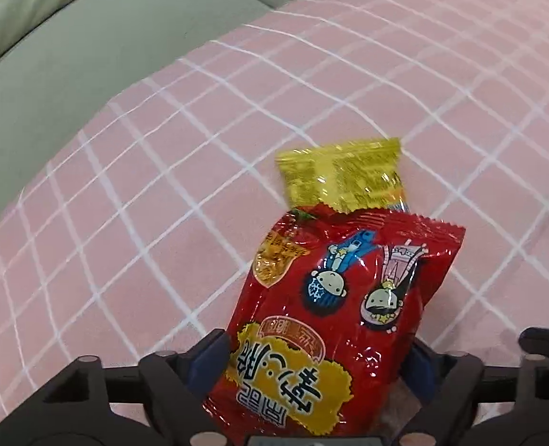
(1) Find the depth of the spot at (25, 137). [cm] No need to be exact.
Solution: 30
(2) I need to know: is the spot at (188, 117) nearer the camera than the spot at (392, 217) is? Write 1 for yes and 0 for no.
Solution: 0
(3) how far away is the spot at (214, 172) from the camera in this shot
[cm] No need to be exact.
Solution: 22
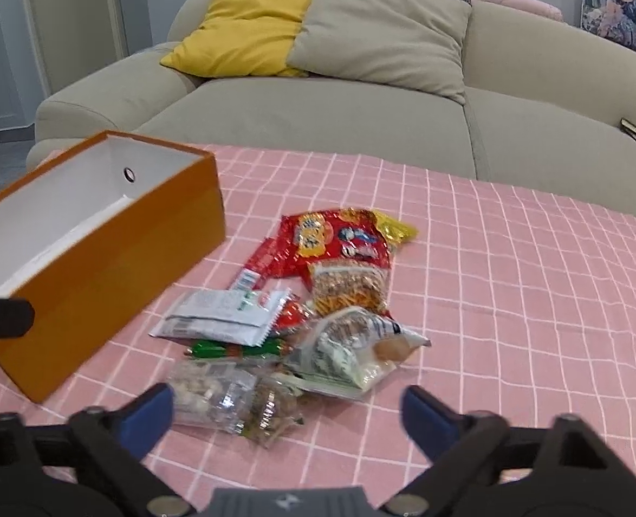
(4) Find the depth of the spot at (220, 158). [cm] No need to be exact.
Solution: 65
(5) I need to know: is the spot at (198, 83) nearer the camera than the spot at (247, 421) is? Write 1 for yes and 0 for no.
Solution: 0
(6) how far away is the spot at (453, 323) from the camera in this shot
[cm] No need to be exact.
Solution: 39
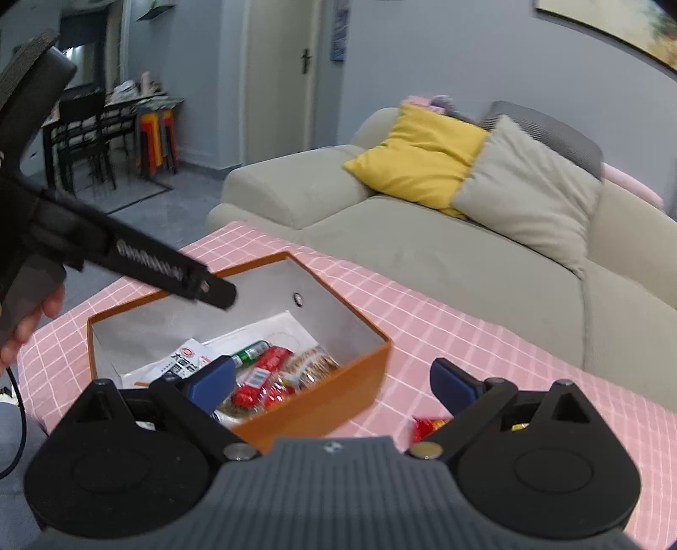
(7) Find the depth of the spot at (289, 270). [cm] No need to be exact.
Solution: 46
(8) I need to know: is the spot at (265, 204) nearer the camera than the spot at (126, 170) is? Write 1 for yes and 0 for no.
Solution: 1
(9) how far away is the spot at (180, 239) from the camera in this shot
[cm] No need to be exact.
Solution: 148
